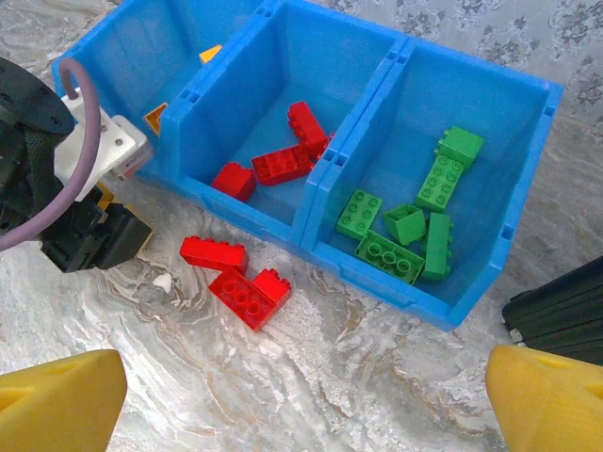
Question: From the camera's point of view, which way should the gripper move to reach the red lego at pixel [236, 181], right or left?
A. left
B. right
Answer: A. left

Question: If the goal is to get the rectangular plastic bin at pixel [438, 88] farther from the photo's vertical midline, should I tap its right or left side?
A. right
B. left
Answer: B. left

